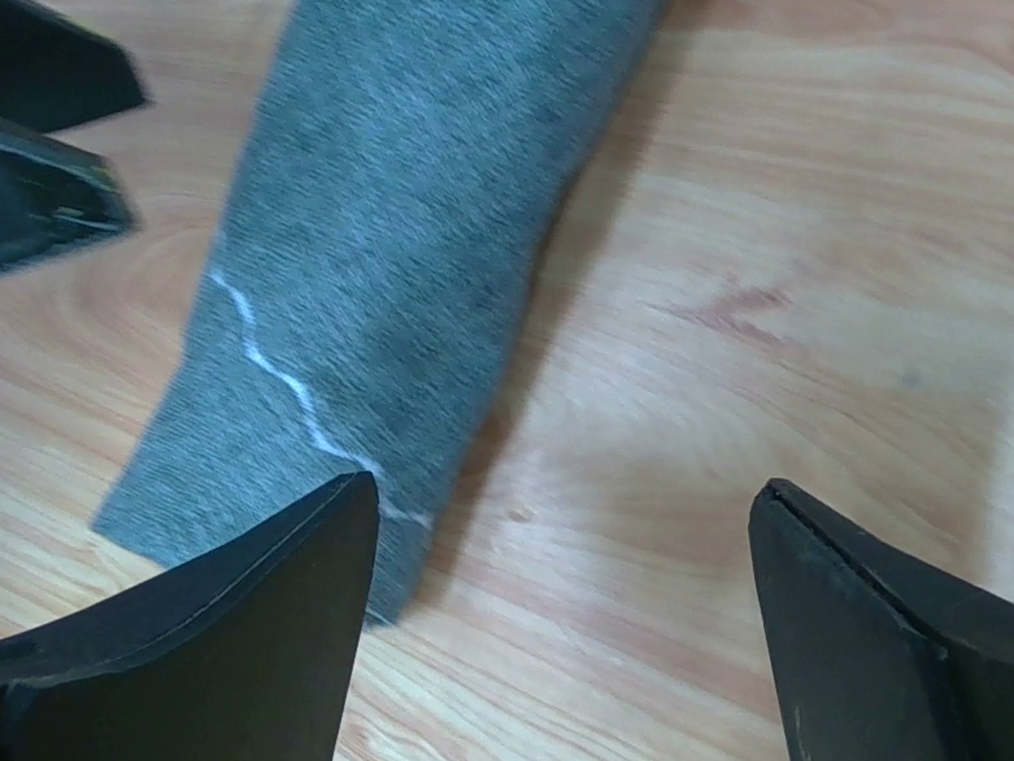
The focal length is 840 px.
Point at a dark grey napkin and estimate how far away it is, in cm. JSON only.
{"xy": [465, 42], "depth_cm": 15.4}
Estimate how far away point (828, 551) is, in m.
0.106
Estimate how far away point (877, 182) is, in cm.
16.4
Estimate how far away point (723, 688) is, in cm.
18.1
